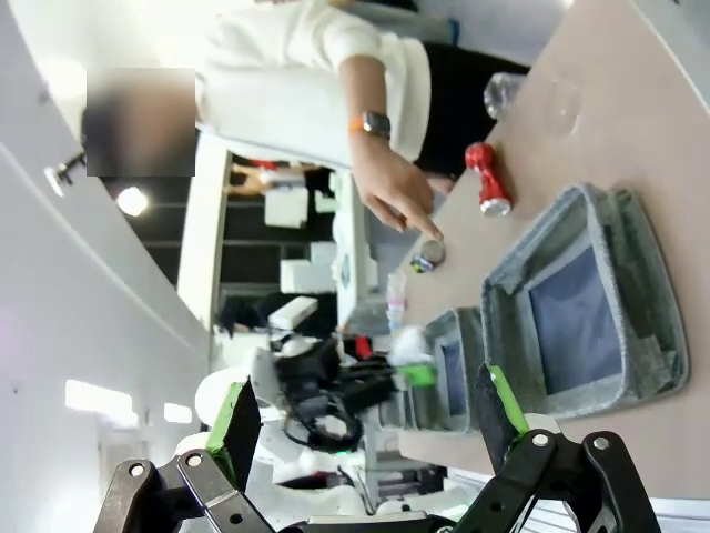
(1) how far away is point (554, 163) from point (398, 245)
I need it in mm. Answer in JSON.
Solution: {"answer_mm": 3973}
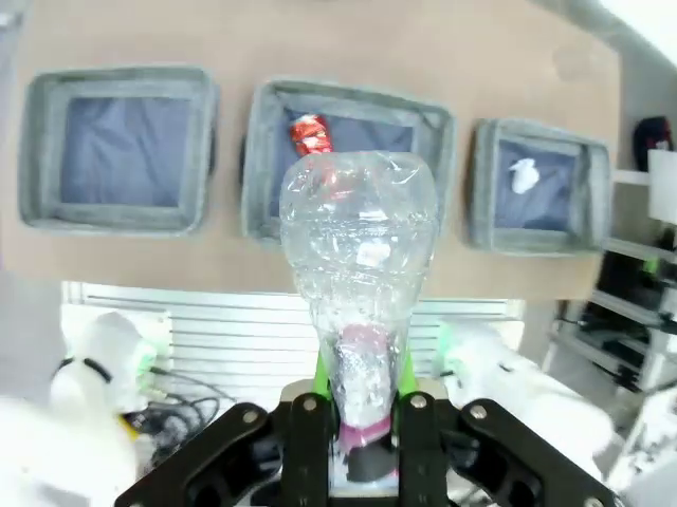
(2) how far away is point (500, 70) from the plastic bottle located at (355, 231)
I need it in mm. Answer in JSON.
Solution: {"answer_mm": 647}
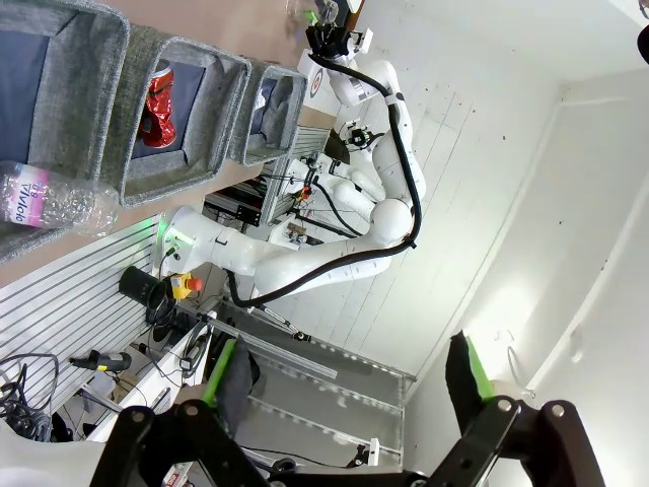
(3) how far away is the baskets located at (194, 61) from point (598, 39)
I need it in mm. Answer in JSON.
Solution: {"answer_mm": 2836}
